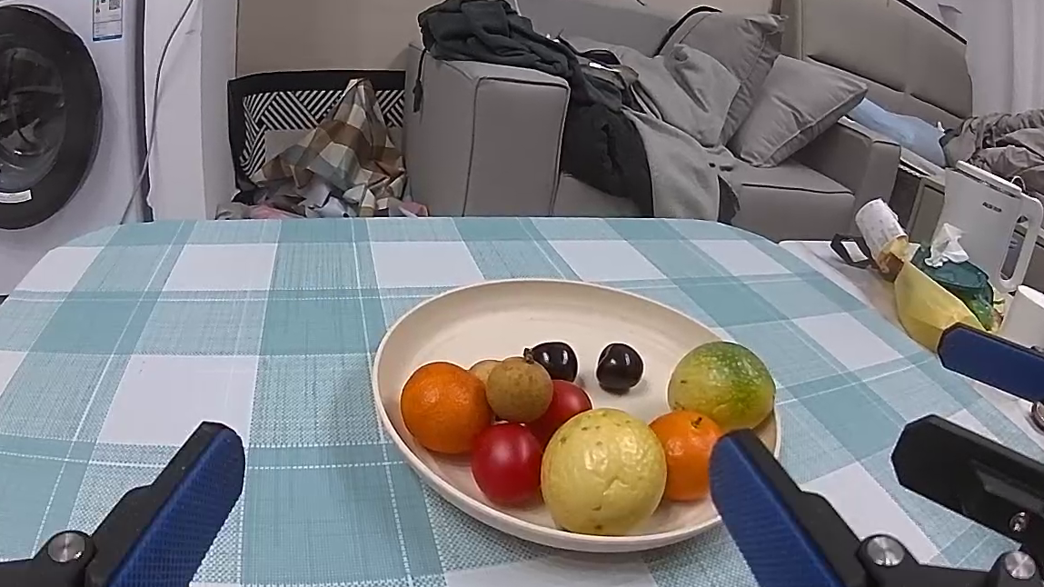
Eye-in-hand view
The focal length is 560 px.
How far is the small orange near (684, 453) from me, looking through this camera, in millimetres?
About 203mm

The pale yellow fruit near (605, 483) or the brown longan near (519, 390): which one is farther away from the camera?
The brown longan

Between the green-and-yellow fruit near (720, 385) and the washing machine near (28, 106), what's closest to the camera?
The green-and-yellow fruit

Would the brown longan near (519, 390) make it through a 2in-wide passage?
Yes

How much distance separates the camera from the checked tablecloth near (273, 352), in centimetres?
About 29.1cm

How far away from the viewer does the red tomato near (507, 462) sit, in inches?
About 7.9in

